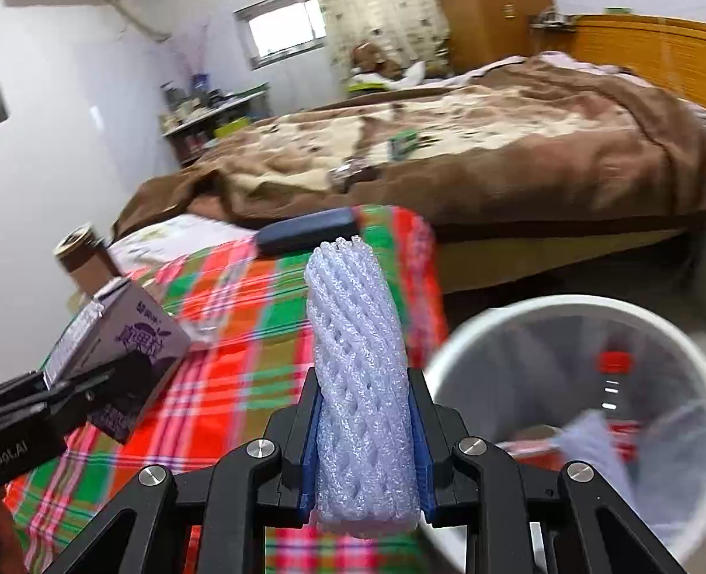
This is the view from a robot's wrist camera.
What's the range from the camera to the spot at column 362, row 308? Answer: 12.2 centimeters
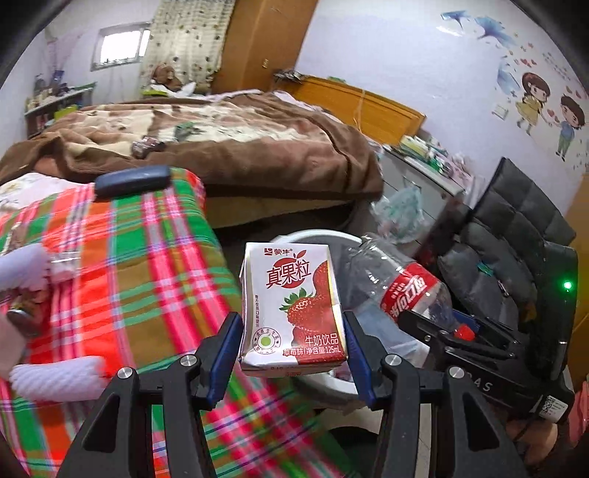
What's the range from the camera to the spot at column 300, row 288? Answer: 11.3 centimeters
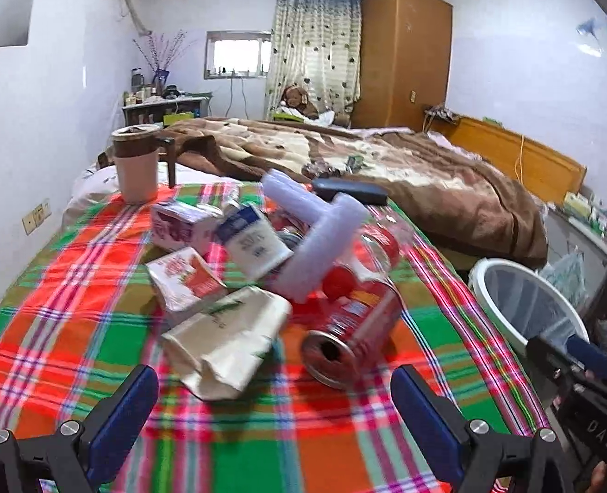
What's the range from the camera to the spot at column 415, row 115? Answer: 206.3 centimeters
